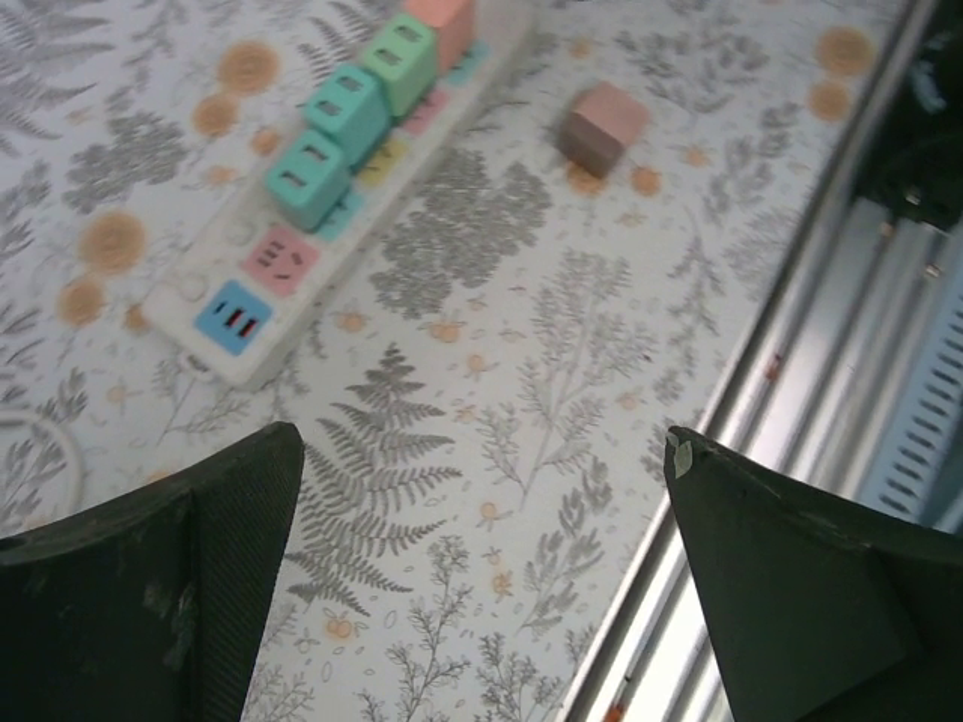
I'm curious how wide the pink plug is. Measure in cm. Tell me briefly.
Answer: It's about 4.4 cm across.
Judging from the image, how far is the pink plug at (602,128) from the aluminium rail at (843,346)? Measure in cm. Tell me briefly.
Answer: Best guess: 20.5 cm.
